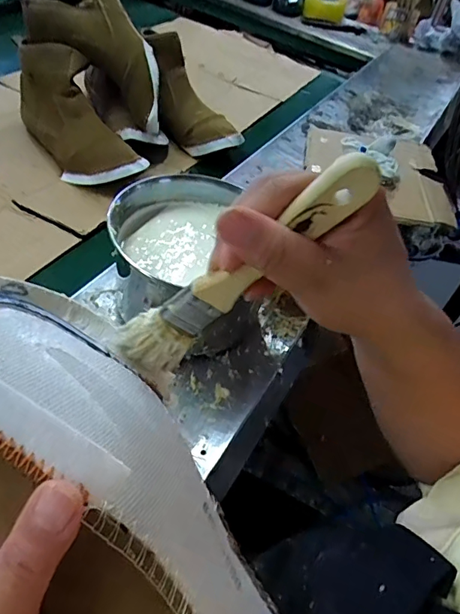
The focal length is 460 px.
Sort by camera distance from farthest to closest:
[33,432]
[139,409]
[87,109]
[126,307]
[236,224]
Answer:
[87,109]
[126,307]
[139,409]
[236,224]
[33,432]

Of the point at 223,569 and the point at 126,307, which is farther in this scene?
the point at 126,307

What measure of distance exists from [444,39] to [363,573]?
65.16 inches

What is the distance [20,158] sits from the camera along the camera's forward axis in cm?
78.0

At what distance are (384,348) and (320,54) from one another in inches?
62.11

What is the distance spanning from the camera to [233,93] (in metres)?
1.175

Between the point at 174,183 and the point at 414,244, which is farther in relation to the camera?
the point at 414,244

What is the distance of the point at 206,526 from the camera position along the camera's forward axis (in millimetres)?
233

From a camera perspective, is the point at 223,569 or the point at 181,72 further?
the point at 181,72

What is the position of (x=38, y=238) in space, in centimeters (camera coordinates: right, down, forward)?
(-26.8, -9.7, 65.0)

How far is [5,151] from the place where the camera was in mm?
787

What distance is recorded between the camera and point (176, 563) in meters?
0.199

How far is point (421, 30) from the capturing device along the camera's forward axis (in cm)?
143.5

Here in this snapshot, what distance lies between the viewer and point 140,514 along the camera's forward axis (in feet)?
0.626

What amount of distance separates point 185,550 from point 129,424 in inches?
2.48

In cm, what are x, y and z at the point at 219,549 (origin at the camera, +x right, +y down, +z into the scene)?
(-0.5, 12.5, 23.6)

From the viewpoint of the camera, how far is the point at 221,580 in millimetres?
228

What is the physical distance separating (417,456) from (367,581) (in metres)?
0.118

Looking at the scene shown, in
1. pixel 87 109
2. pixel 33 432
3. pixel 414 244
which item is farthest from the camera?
pixel 414 244

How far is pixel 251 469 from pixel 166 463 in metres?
1.023

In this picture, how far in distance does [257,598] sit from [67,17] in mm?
843

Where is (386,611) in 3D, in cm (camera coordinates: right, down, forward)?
(7.0, 13.6, 20.2)

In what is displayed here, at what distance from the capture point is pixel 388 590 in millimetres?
210
